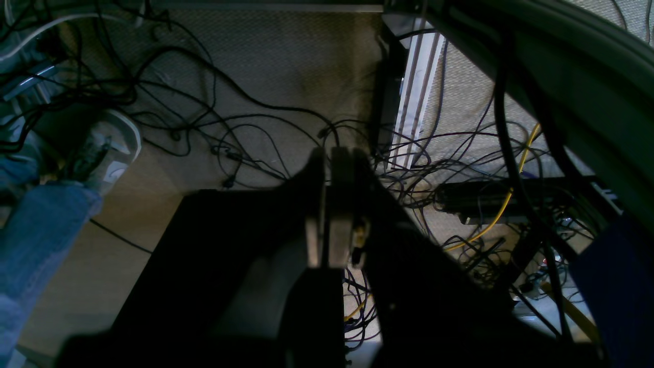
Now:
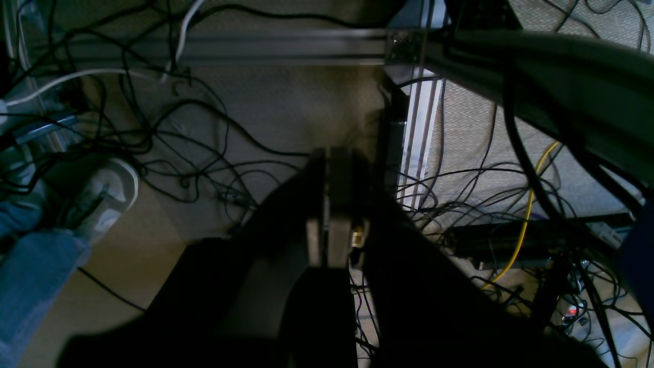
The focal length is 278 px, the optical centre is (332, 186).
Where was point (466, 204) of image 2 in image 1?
[459, 162]
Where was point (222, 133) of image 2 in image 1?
[209, 84]
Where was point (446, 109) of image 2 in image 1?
[448, 63]
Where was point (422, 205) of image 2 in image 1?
[415, 163]
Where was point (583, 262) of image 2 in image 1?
[566, 220]
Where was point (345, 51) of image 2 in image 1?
out of view
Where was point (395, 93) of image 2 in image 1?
[394, 45]
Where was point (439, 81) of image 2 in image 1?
[442, 32]
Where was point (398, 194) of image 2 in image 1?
[391, 153]
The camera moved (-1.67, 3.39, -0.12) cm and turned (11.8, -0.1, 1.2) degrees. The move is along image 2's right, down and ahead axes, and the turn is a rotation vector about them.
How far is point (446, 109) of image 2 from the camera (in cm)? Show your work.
Match in image 1: (448, 63)
Lens distortion: small
With the camera's turn undone = (448, 63) rotated by (-11.8, 0.1, -1.2) degrees = (439, 124)
Shift in y = 124 - 109 = 15 px
Pixels from centre = 124 - 186 = -62 px
Depth = (focal length · move down - pixels from centre · move ahead) / shift = (278 · 3.39 - (-62) · (-0.12)) / 15 = (942.42 - 7.44) / 15 = 934.98 / 15 = 62.3 cm
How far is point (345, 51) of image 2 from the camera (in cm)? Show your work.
Match in image 1: out of view, so can't triangulate
Estimated depth ≈ 51.0 cm
